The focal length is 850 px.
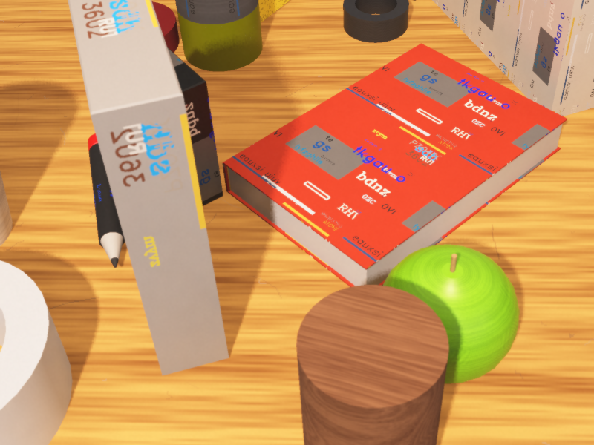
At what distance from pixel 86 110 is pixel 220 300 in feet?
0.682

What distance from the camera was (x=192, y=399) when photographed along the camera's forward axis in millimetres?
425

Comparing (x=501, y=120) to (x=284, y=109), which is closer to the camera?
(x=501, y=120)

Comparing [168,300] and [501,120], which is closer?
[168,300]

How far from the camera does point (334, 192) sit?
49.1 cm

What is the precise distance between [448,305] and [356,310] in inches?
2.30

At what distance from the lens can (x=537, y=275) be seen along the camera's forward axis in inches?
18.60

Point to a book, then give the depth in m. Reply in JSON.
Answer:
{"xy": [392, 163], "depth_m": 0.507}

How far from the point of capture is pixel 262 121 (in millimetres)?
581

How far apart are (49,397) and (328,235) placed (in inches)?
6.61

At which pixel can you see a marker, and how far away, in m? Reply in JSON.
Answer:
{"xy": [105, 205], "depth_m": 0.506}

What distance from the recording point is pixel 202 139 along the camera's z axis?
1.609 ft

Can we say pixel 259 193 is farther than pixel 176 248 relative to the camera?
Yes

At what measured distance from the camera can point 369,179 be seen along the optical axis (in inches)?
19.59

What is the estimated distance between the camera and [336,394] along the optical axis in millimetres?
319

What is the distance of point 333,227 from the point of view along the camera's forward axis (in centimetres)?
47.1

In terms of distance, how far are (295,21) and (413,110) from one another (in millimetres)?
171

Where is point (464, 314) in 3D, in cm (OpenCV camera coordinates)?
(7.6, 4.1, 38.3)

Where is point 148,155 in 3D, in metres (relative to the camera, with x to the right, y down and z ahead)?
(-0.059, -0.027, 0.336)

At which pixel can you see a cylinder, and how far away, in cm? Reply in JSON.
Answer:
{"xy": [371, 368], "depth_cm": 32.6}
